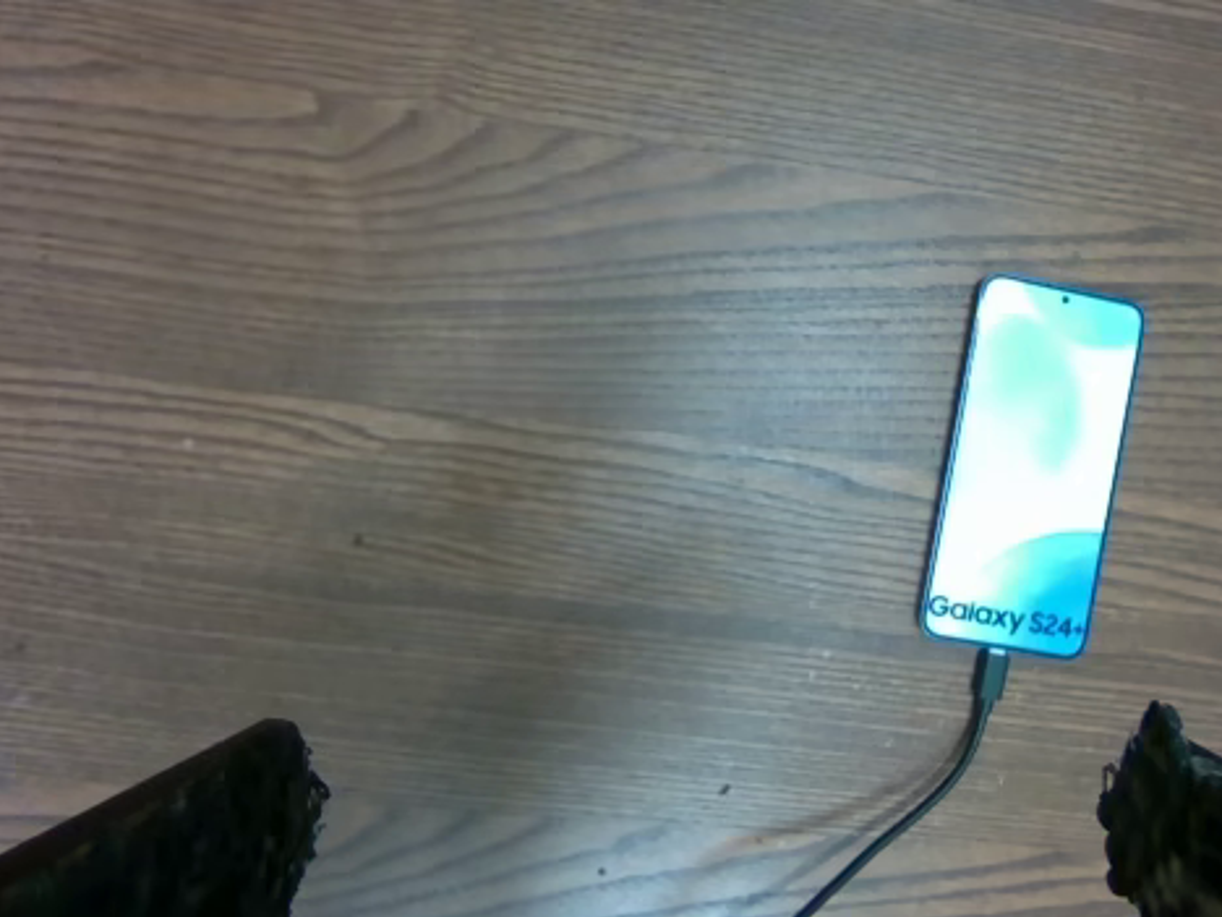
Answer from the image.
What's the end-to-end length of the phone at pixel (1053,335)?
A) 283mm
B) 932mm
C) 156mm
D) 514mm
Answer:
C
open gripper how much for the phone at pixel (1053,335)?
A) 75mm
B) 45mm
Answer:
A
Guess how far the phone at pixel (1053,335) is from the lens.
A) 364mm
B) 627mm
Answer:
A
